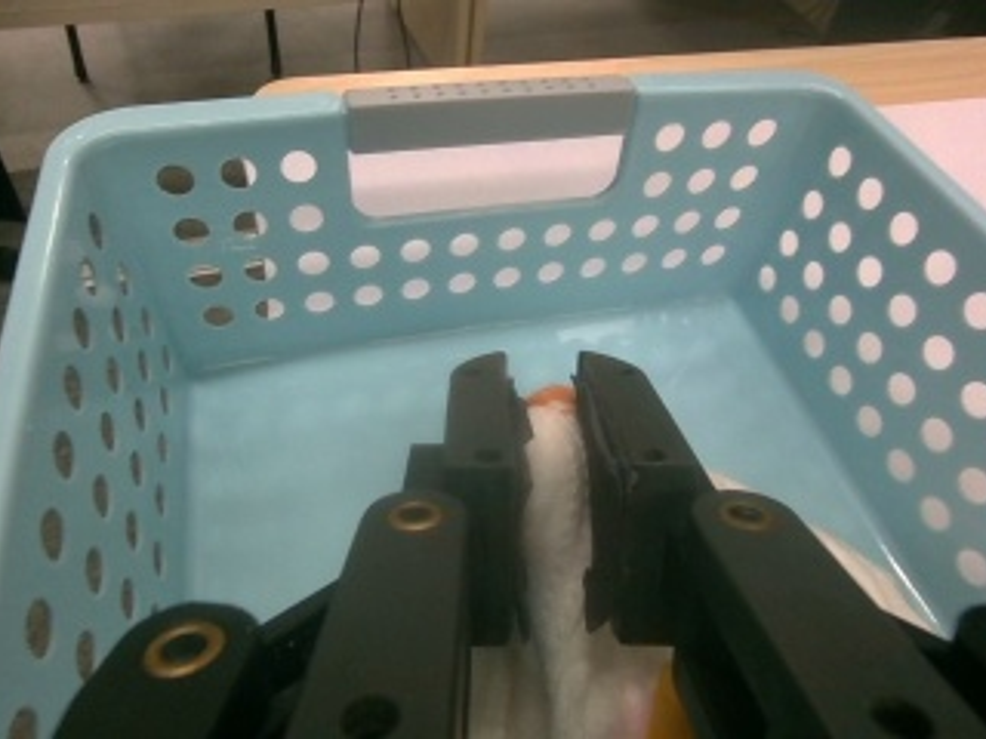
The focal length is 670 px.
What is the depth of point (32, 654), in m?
0.096
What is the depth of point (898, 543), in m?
0.187
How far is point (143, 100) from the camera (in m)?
1.390
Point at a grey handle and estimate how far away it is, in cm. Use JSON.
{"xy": [435, 115], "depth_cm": 17.1}
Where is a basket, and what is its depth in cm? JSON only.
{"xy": [882, 367], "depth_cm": 18.6}
